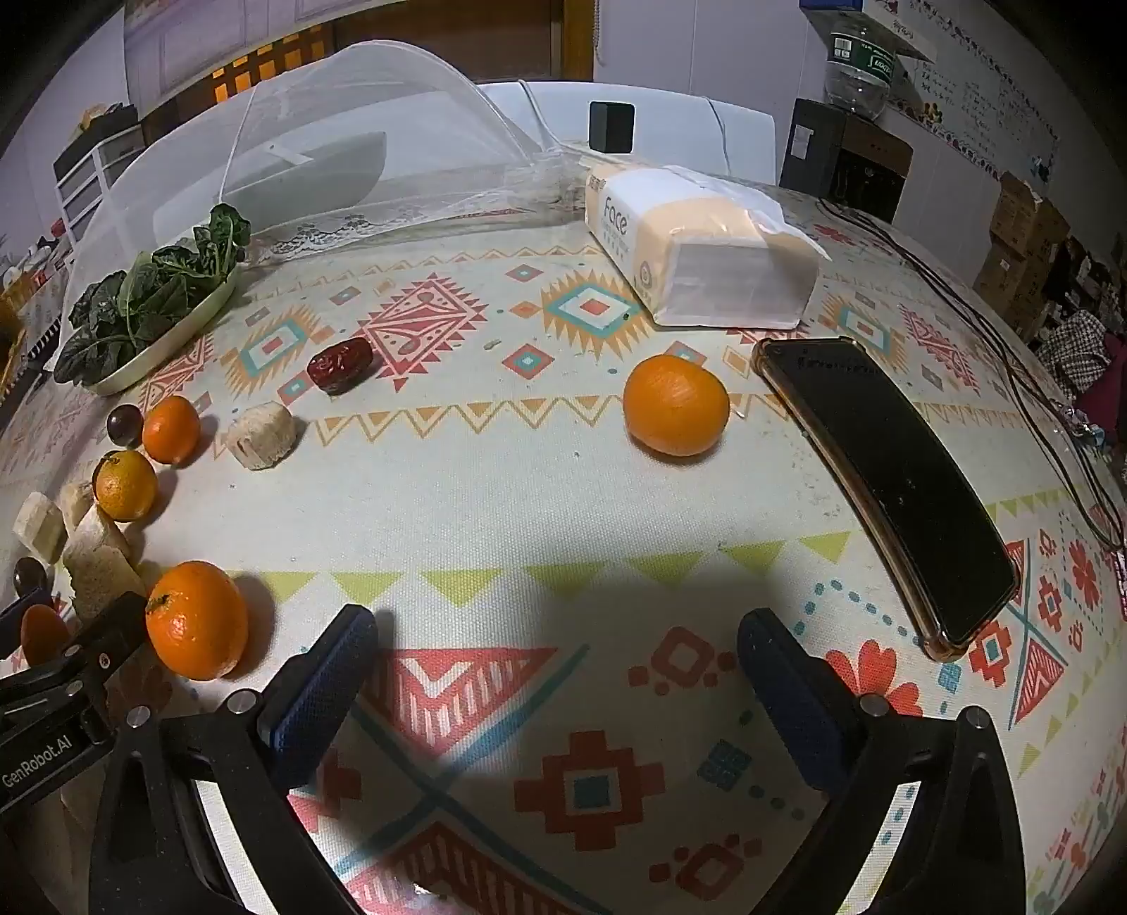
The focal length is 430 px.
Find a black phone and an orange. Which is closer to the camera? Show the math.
Black phone: at (866, 402), depth: about 15.4 cm
Orange: at (675, 405), depth: about 12.4 cm
Compare the depths: 12.4 < 15.4
Answer: orange
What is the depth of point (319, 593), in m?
0.118
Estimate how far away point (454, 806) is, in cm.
8.4
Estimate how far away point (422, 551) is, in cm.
12.8
